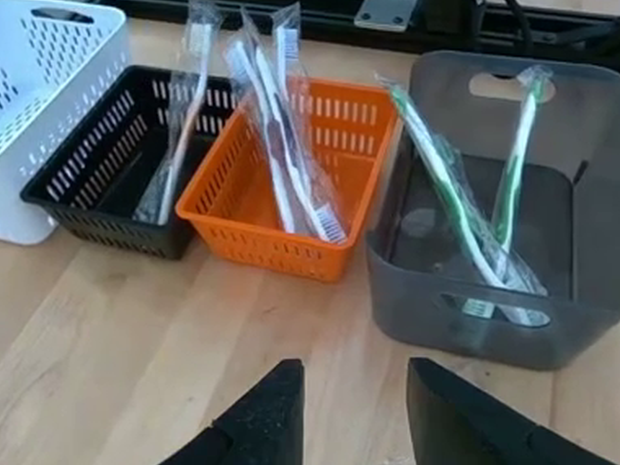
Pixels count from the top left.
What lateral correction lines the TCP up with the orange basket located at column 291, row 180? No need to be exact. left 2 centimeters
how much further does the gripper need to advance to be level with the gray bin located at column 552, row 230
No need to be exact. about 26 centimeters
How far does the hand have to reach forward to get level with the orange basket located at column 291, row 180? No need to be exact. about 26 centimeters
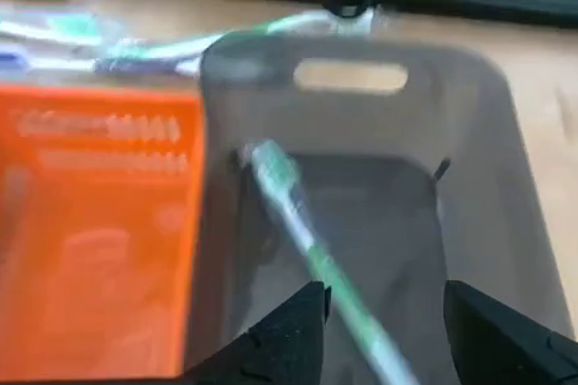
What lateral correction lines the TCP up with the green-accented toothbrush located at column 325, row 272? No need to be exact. left 2 centimeters
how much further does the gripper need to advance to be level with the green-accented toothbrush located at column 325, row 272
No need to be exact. about 9 centimeters
